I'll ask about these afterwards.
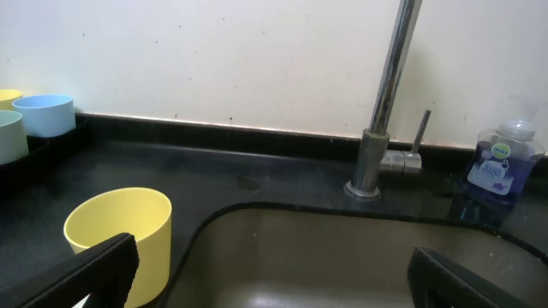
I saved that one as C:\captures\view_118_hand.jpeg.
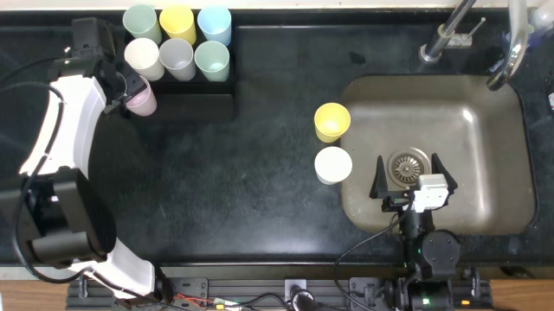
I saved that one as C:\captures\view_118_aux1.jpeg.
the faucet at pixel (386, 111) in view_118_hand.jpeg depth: 15 inches
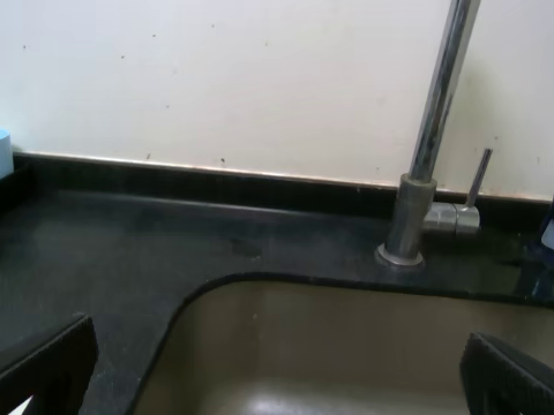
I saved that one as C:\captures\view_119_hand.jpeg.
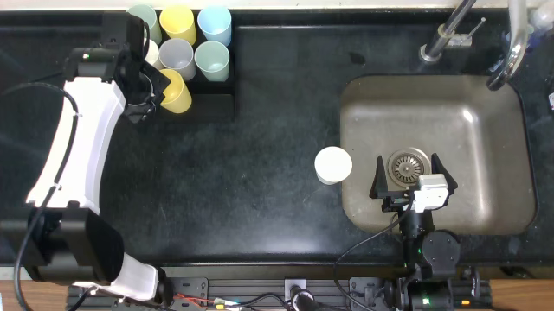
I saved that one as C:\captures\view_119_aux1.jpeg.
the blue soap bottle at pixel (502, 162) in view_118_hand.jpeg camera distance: 16 inches
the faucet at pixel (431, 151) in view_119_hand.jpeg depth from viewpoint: 15 inches
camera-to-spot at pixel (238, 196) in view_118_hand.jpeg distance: 15 inches
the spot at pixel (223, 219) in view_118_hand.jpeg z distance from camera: 14 inches
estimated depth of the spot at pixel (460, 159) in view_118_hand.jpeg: 19 inches
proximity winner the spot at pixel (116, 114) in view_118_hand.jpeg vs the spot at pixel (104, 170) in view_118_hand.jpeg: the spot at pixel (104, 170) in view_118_hand.jpeg
